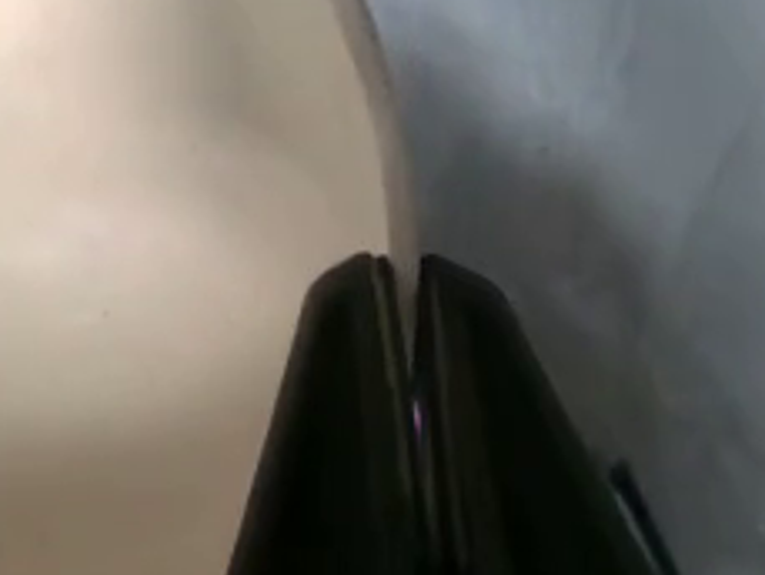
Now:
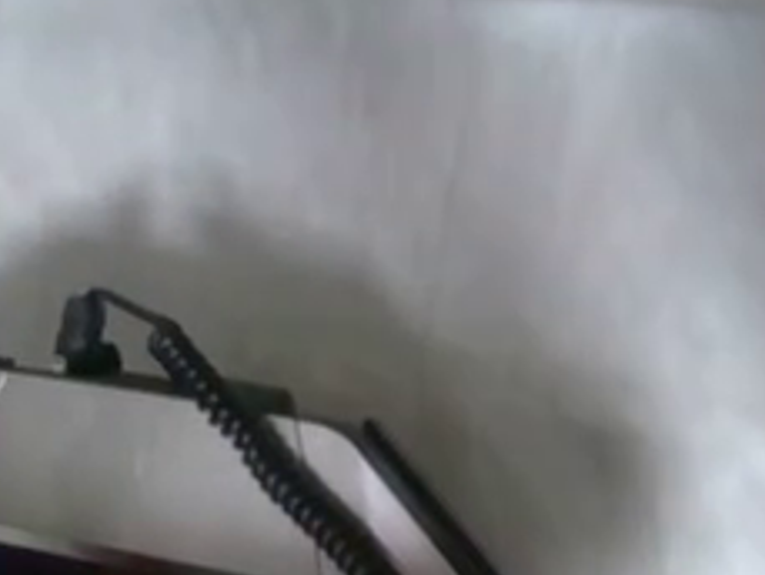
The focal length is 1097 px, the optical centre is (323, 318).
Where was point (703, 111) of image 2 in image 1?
out of view
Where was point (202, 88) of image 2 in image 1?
out of view
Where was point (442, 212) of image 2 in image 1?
[684, 223]
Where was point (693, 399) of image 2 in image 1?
out of view
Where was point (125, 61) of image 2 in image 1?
out of view
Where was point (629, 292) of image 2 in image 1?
out of view
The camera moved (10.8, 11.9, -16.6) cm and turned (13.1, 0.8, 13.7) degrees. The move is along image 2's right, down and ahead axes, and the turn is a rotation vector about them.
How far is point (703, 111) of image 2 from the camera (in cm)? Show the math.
Same point in image 1: out of view, so can't triangulate
Depth by eye ≈ 74.5 cm
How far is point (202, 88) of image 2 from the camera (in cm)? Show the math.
Same point in image 1: out of view, so can't triangulate
Depth by eye ≈ 84.6 cm
